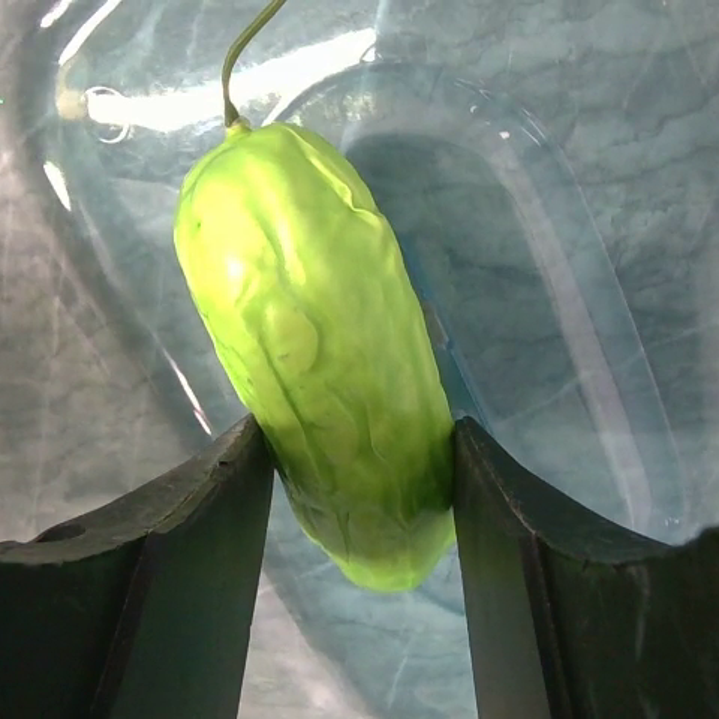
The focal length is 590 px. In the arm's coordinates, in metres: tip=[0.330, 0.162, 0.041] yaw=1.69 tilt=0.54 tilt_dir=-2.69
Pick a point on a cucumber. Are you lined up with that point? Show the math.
Cucumber: at (319, 403)
Going straight down, the gripper lands at: (362, 429)
Gap right in the picture ≈ -0.002 m
Gap up in the picture ≈ 0.020 m
Picture right, in the arm's axes = (cos(yaw), sin(yaw)) = (cos(1.69), sin(1.69)) = (-0.119, 0.993)
Picture up, in the arm's axes = (-sin(yaw), cos(yaw)) = (-0.993, -0.119)
Move = gap right × picture right + gap up × picture up = -0.002 × (-0.119, 0.993) + 0.020 × (-0.993, -0.119) = (-0.020, -0.004) m
Target = tip + move = (0.330, 0.162) + (-0.020, -0.004) = (0.310, 0.158) m
Distance to move = √((-0.020)² + (-0.004)²) = 0.02040 m
Lined up (within 0.02 m)? 0.02040 ≥ 0.02, so no
